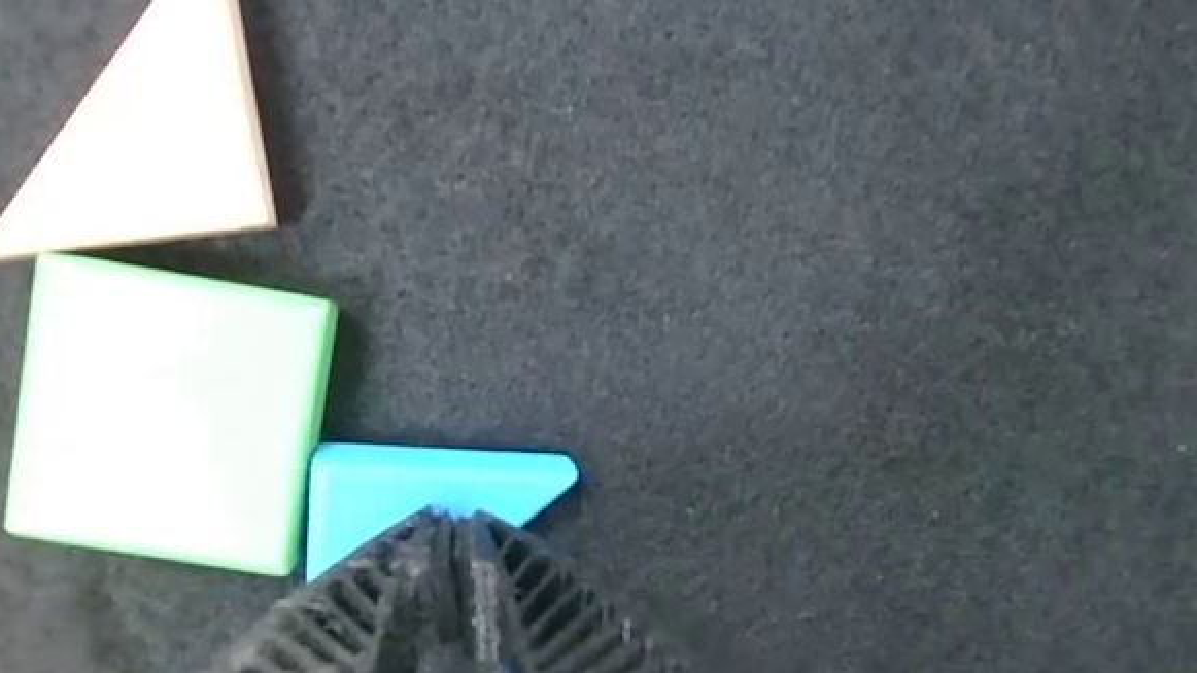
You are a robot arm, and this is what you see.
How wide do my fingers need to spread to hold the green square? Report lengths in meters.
approx. 0.037 m
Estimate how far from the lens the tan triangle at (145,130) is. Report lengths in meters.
approx. 0.117 m
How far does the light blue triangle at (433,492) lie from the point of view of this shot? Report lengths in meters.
approx. 0.124 m
